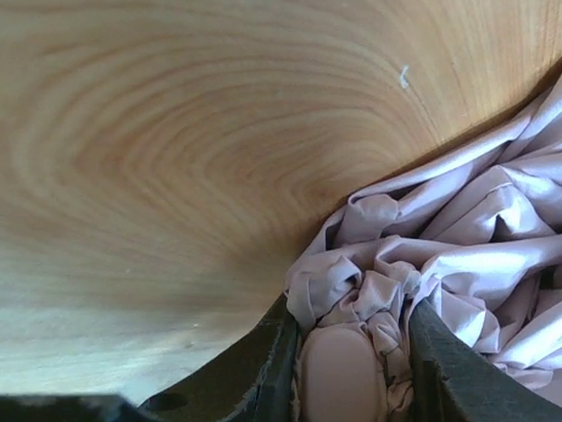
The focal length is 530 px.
Prompt: Give me the depth of the spot at pixel 383,354. Answer in a sentence.
Response: The camera sees the spot at pixel 383,354 at a depth of 0.106 metres.

Prompt: Less than 0.1 metres from the camera: is that where the spot at pixel 167,125 is?
Response: Yes

Prompt: How far from the camera would you say the spot at pixel 227,96 is? Answer in a sentence.
Response: The range from the camera to the spot at pixel 227,96 is 0.071 metres.

